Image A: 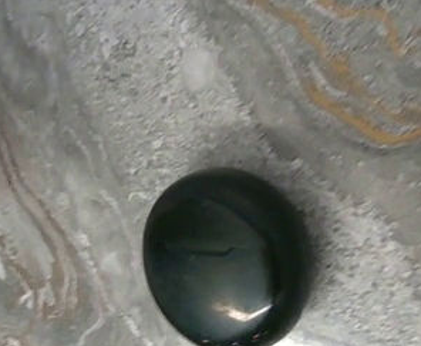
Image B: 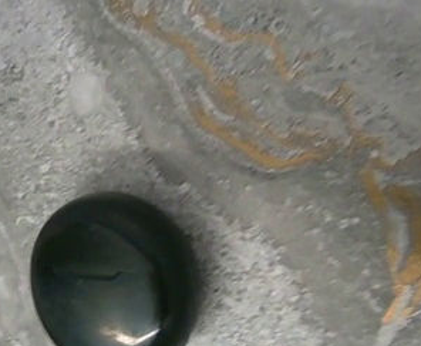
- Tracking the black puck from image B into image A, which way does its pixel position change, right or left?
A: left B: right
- B: right
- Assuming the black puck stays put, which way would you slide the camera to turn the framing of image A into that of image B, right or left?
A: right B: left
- A: right
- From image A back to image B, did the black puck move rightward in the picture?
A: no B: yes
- A: no
